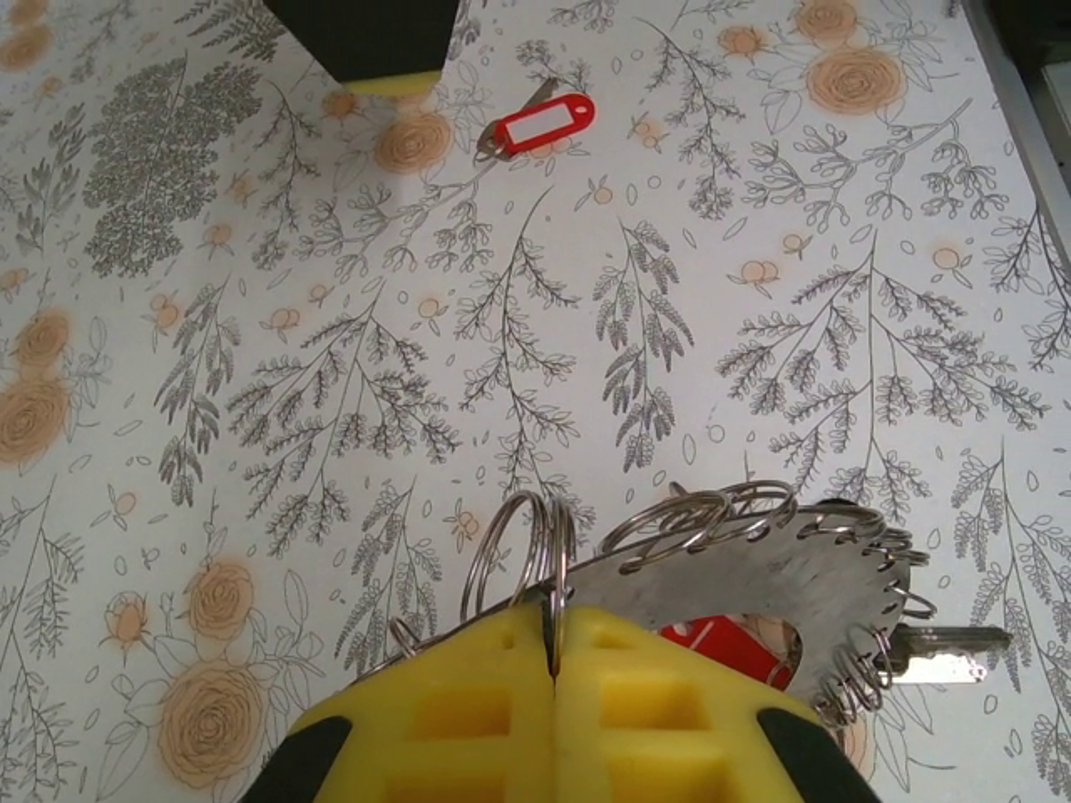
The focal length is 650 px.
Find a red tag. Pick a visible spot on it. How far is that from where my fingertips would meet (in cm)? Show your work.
Where the fingertips would meet: pixel (553, 641), depth: about 9.4 cm
Red tag: pixel (538, 126), depth: about 29.9 cm
Ahead = object depth - fingertip depth = 29.9 - 9.4 = 20.5 cm
Right of the fingertips: about -0.3 cm
Down from the fingertips: about -16.2 cm
Straight-line distance = sqrt(ahead^2 + right^2 + down^2) = sqrt(20.5^2 + (-0.3)^2 + (-16.2)^2) = 26.1 cm
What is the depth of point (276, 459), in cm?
26.1
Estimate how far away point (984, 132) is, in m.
0.26
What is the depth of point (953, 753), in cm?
18.2
